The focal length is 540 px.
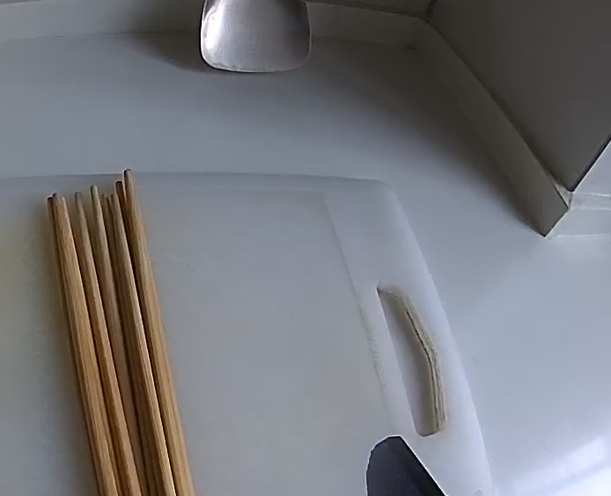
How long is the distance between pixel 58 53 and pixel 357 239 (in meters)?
0.30

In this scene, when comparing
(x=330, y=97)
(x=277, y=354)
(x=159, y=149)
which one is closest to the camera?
(x=277, y=354)

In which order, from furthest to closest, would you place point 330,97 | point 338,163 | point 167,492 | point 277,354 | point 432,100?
point 432,100 → point 330,97 → point 338,163 → point 277,354 → point 167,492

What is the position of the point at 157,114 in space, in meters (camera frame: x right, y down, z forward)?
(-0.108, -0.103, 0.394)

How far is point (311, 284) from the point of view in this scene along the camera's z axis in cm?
32.0

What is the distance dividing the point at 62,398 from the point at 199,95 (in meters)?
0.28

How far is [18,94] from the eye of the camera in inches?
14.70

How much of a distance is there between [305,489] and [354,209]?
0.19 m

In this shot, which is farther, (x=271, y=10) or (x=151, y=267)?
(x=271, y=10)

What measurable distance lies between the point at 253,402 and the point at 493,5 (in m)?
0.44

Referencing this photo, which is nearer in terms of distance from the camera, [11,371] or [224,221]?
[11,371]

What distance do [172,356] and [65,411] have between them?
61mm

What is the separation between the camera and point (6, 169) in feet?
1.06

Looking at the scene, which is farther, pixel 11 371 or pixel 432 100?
pixel 432 100

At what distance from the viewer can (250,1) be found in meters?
0.41

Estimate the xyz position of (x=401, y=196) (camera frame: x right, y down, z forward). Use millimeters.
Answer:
(75, -39, 410)

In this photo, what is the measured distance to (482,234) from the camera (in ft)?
1.36

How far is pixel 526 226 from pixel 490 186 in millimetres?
46

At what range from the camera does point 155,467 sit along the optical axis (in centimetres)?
21.8

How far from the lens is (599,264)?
44.7cm

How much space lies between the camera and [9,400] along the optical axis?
223 mm

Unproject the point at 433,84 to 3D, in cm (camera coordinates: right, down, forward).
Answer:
(14.1, -16.9, 54.2)

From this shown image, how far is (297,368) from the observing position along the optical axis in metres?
0.28
